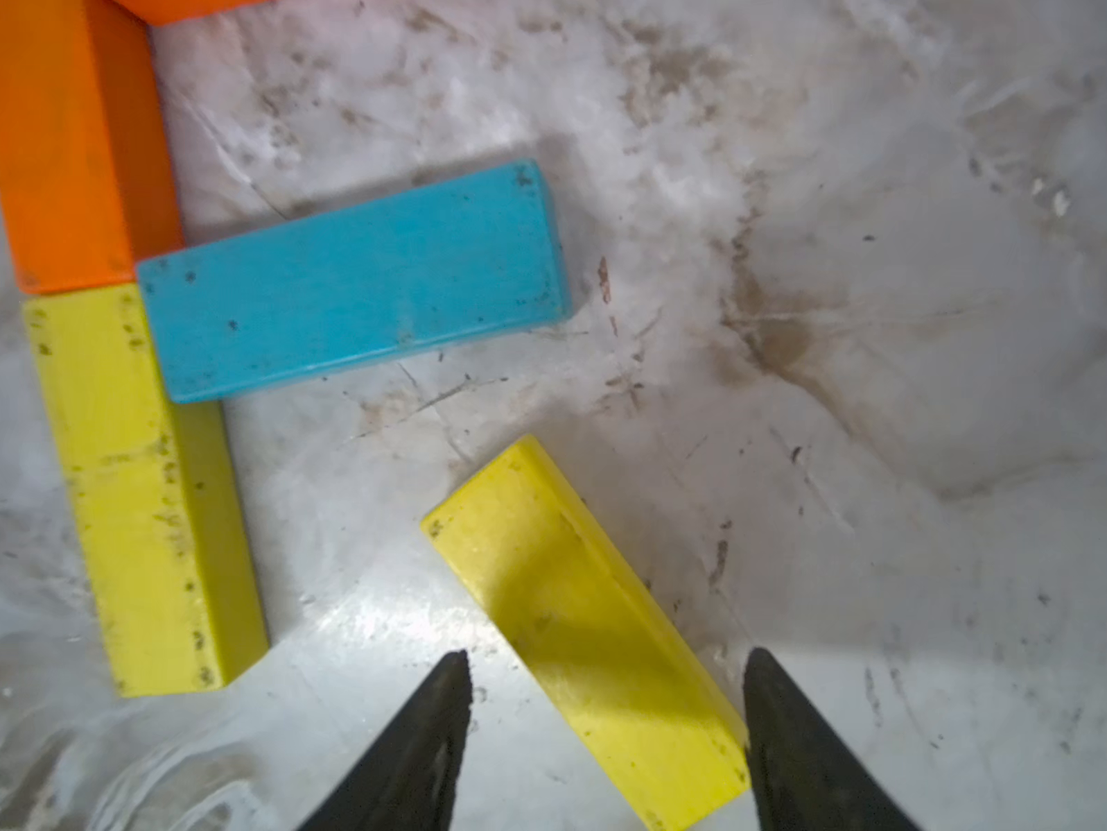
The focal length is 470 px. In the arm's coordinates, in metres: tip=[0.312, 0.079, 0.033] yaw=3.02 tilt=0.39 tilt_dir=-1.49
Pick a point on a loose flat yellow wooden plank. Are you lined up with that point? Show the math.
Loose flat yellow wooden plank: pixel (580, 617)
Going straight down, the gripper lands at: (613, 660)
Offset right in the image ≈ -0.007 m
Offset up in the image ≈ 0.009 m
Image right, in the arm's axes = (cos(yaw), sin(yaw)) = (cos(3.02), sin(3.02)) = (-0.993, 0.121)
Image up, in the arm's axes = (-sin(yaw), cos(yaw)) = (-0.121, -0.993)
Move = offset right · image right + offset up · image up = -0.007 · (-0.993, 0.121) + 0.009 · (-0.121, -0.993) = (0.006, -0.010) m
Goal = tip + move = (0.312, 0.079) + (0.006, -0.010) = (0.318, 0.069) m
Length of the move = √(0.006² + (-0.010)²) = 0.012 m
Lined up (within 0.02 m)? 0.012 < 0.02, so yes
